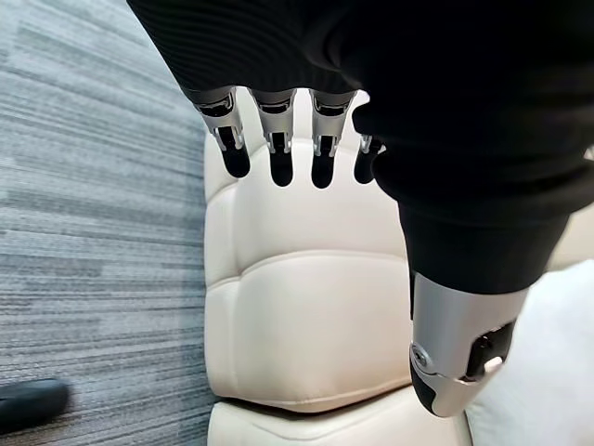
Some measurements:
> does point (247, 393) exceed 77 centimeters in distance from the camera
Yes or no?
no
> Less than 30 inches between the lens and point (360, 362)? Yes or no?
yes
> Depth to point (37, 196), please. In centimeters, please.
54.5 centimeters, roughly.
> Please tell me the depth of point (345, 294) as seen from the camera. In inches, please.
16.7 inches, roughly.
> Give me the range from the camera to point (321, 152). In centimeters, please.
Maybe 16.5 centimeters.
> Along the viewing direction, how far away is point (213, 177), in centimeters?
Close to 64.7 centimeters.
